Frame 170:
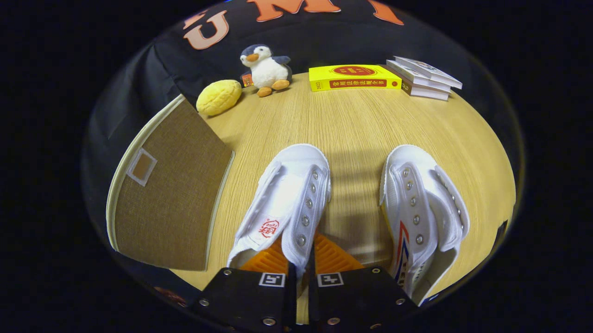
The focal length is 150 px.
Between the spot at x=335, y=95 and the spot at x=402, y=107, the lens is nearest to the spot at x=402, y=107.
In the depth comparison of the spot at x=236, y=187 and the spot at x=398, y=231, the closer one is the spot at x=398, y=231.
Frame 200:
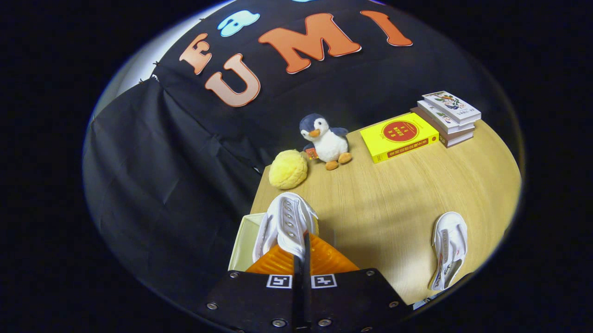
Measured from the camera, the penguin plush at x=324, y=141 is 20.3 inches away.
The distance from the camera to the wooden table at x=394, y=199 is 13.8 inches.
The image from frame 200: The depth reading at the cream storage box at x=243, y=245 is 12.5 inches.
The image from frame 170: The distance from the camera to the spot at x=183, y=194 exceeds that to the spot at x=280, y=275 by 3.6 inches.
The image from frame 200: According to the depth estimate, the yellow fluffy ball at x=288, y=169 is 21.3 inches from the camera.
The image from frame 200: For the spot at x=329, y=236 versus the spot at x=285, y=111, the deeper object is the spot at x=285, y=111.
